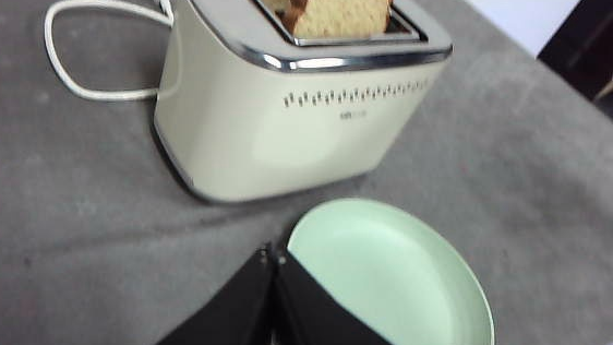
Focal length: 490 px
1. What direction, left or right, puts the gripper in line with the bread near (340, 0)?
I'm going with right.
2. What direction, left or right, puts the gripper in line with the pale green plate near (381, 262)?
I'm going with right.
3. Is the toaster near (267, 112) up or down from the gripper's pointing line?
The gripper should go down.
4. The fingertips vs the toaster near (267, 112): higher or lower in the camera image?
The fingertips are lower in the camera image.
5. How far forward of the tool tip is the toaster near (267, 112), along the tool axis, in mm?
259 millimetres from the fingertips.
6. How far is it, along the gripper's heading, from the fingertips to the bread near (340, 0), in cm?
Something like 31 centimetres.
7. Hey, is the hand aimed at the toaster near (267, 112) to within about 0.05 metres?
yes
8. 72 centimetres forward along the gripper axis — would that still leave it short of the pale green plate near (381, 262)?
no
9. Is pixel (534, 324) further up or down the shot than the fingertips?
Pixel (534, 324) is further down in the shot.
